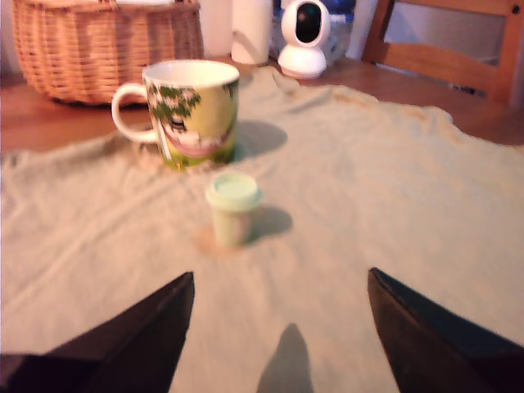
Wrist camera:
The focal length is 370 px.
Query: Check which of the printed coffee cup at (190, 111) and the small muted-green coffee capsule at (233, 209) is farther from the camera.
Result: printed coffee cup
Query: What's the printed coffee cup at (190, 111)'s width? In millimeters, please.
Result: 106
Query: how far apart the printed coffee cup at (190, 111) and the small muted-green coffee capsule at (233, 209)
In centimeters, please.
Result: 11.3
